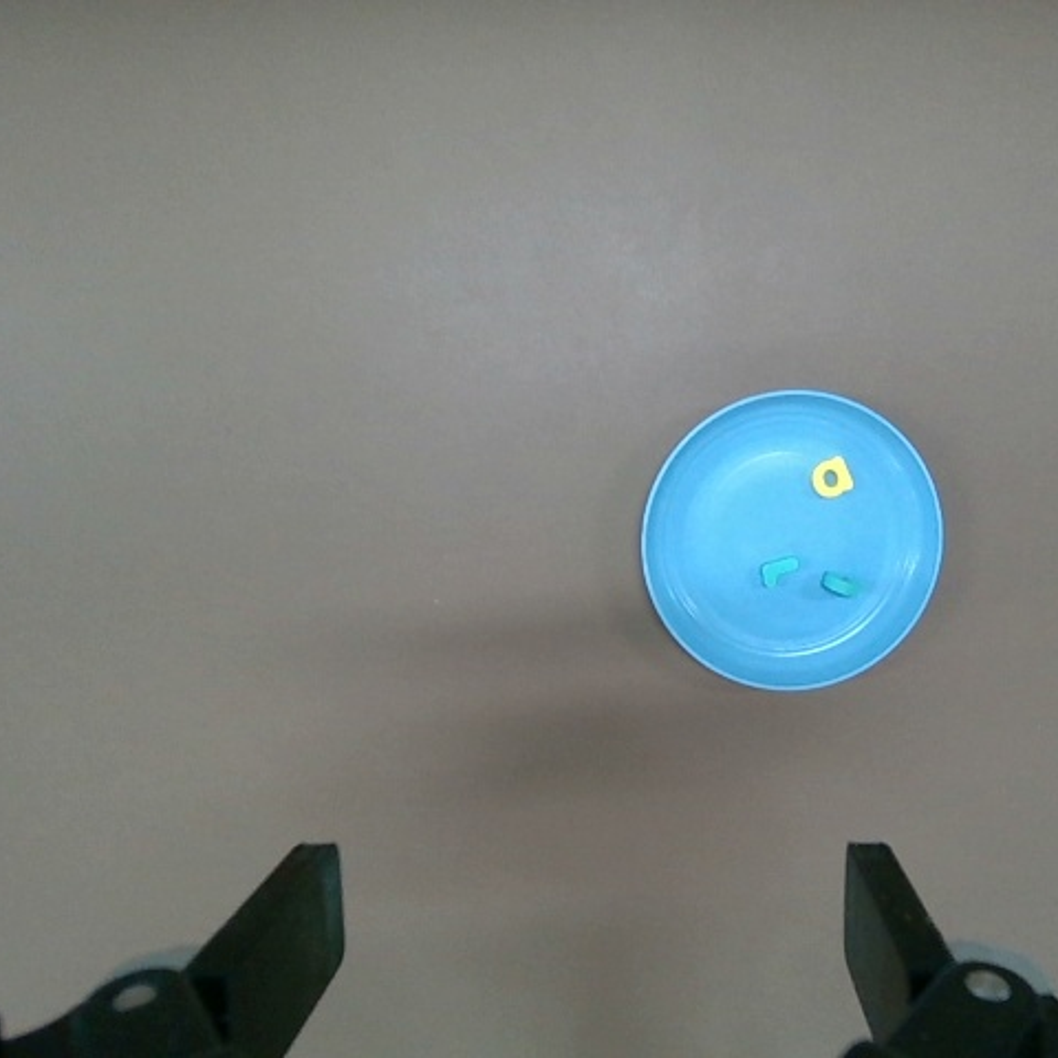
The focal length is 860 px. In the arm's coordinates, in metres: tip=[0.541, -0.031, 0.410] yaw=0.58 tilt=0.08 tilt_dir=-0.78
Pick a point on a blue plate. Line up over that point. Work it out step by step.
Blue plate: pixel (739, 508)
Going straight down, the gripper lands at: (625, 528)
Error right in the image: about 0.077 m
Error up in the image: about 0.013 m
Image right, in the arm's axes = (cos(yaw), sin(yaw)) = (cos(0.58), sin(0.58)) = (0.836, 0.548)
Image up, in the arm's axes = (-sin(yaw), cos(yaw)) = (-0.548, 0.836)
Move = error right * image right + error up * image up = 0.077 * (0.836, 0.548) + 0.013 * (-0.548, 0.836) = (0.057, 0.053) m
Target = tip + move = (0.541, -0.031) + (0.057, 0.053) = (0.598, 0.022) m
Length of the move = sqrt(0.057^2 + 0.053^2) = 0.078 m
Lined up before moving (within 0.02 m)? 0.078 >= 0.02, so no
